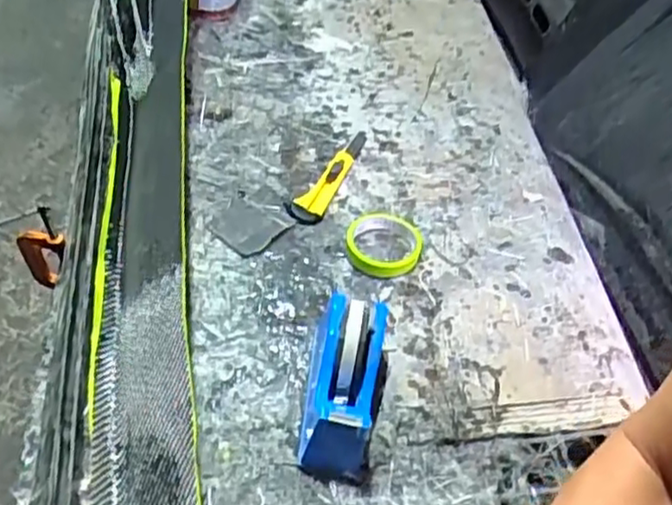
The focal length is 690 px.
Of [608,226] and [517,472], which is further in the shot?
[608,226]

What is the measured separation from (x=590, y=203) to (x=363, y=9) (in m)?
0.848

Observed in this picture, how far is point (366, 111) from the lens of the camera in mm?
1044

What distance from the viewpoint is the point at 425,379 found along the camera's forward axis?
28.70 inches

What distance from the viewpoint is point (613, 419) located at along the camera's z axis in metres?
0.712

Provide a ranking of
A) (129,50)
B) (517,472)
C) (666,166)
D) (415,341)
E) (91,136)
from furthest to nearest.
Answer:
(666,166) > (129,50) > (91,136) > (415,341) > (517,472)

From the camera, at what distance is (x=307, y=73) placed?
1100 millimetres

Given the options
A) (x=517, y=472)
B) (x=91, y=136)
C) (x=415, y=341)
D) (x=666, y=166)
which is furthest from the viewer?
(x=666, y=166)

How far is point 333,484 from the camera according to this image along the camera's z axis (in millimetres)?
646

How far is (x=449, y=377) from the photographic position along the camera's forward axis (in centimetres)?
73.3

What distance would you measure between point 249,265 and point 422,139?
0.352 m

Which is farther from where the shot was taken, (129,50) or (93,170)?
(129,50)

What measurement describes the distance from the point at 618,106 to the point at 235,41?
98.5 cm

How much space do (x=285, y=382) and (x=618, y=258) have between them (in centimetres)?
118.7

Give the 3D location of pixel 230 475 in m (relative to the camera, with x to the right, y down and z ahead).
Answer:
(-0.099, 0.207, 0.642)

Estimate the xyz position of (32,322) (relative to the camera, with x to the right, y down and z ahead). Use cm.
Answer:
(-72.4, 16.6, 164.2)

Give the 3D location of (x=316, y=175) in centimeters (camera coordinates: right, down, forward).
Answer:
(-2.7, -10.5, 94.7)

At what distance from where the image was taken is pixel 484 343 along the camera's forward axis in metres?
0.763

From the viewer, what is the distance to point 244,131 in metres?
1.004

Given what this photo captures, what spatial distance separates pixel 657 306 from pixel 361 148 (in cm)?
91.7

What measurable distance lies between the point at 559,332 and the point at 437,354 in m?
0.145

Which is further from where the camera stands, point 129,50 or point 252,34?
point 252,34

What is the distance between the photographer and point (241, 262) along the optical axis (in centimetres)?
82.3
